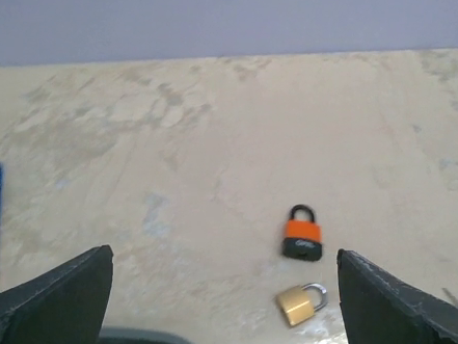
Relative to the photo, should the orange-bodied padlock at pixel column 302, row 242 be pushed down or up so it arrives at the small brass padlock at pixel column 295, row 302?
down
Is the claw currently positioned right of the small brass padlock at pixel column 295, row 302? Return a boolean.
false
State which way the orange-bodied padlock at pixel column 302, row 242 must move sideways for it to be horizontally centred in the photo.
left
